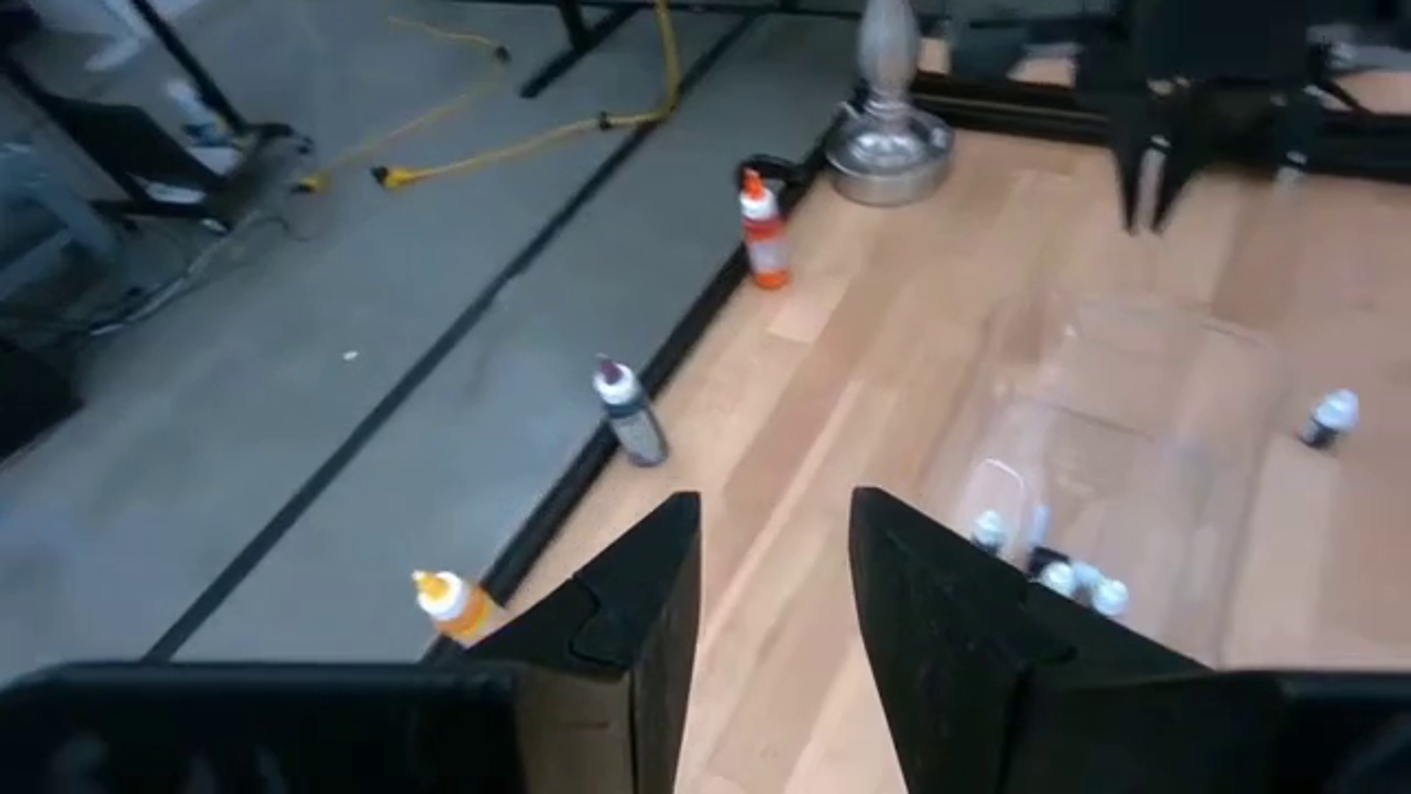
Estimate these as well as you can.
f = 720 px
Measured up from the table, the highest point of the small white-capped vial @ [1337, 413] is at 1.3 inches.
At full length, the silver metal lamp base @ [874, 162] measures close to 4.7 inches.
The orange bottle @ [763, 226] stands 4.2 inches high.
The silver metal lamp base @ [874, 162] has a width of 3.3 inches.
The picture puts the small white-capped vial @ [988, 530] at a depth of 18.2 inches.
